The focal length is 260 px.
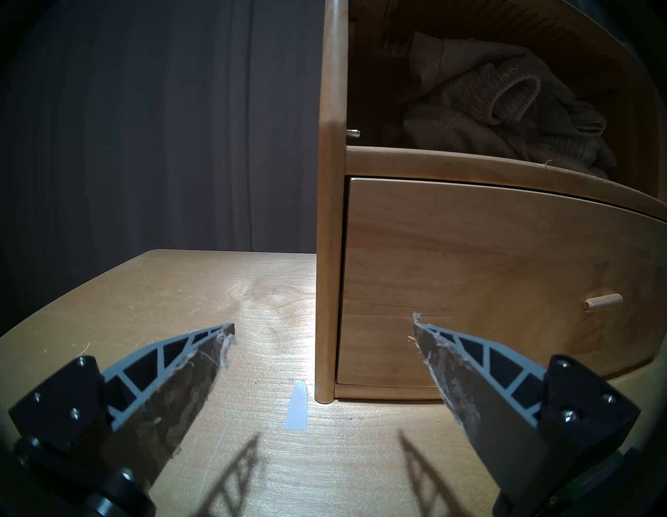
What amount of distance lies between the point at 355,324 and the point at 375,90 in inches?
13.27

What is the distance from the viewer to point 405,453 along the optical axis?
146 millimetres

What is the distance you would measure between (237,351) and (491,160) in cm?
25.2

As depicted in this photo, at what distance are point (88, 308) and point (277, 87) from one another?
681 mm

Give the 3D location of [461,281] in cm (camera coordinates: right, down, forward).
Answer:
(7.9, 1.5, 14.8)

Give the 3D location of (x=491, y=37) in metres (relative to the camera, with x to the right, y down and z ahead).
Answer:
(0.180, -0.245, 0.222)

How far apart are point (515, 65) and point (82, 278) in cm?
146.1

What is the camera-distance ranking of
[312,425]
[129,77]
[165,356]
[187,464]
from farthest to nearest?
[129,77], [312,425], [187,464], [165,356]

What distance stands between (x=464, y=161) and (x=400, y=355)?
12.6 cm

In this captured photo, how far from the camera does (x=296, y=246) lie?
77.8 centimetres

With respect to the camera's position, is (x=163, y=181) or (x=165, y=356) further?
(x=163, y=181)

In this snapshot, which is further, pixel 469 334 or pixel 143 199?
pixel 143 199

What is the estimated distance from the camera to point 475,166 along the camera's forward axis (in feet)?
0.423

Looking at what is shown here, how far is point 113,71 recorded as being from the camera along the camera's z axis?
66.9cm

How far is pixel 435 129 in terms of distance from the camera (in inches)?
9.74

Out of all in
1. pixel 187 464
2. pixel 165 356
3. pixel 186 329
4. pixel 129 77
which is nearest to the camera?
pixel 165 356

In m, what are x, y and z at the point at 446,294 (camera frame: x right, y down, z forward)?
(0.071, 0.023, 0.151)

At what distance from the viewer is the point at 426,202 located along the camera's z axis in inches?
5.31

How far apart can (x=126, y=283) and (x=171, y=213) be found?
0.515m

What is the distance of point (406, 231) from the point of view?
140 millimetres

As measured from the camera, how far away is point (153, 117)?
0.713m

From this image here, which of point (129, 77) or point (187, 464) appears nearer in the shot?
point (187, 464)

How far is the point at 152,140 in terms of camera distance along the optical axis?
0.735 m
